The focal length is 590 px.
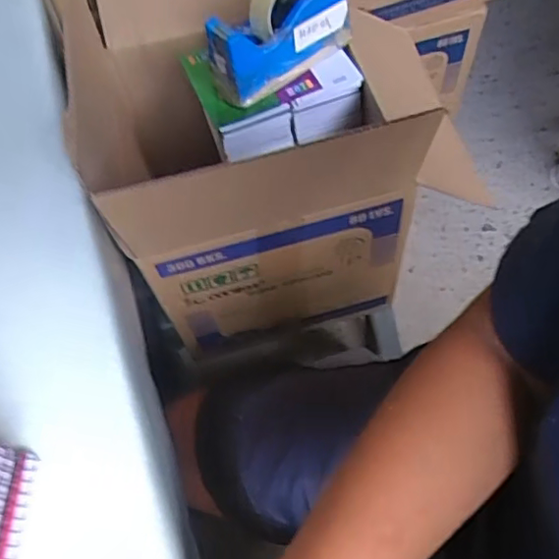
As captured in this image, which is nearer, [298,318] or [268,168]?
[268,168]

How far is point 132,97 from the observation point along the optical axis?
76.2 cm

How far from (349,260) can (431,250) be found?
675 mm

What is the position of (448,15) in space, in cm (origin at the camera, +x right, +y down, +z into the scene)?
(28.9, -45.2, 97.0)

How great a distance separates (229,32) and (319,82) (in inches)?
5.01

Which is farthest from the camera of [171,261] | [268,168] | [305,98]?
[305,98]

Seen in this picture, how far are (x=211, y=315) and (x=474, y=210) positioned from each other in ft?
2.70

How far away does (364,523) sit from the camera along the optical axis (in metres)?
0.29

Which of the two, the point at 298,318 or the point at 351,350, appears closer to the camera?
the point at 298,318

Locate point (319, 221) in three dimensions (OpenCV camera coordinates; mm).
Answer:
(39, -57, 568)

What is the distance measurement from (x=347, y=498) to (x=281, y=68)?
1.533 feet

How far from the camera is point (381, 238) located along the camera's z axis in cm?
63.1

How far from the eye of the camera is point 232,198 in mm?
466

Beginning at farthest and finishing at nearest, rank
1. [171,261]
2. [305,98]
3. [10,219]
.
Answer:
[10,219] → [305,98] → [171,261]

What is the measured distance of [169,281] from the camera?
59.4 centimetres

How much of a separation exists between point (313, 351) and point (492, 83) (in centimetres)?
95.4

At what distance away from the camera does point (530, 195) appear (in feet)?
4.36

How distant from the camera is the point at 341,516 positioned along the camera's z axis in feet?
0.96

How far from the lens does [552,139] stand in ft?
4.60

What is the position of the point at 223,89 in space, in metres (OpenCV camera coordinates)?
(-0.061, -0.205, 0.619)

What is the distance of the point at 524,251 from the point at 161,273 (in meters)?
0.35

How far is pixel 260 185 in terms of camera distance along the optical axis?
0.46 metres

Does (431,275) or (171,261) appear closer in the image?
(171,261)
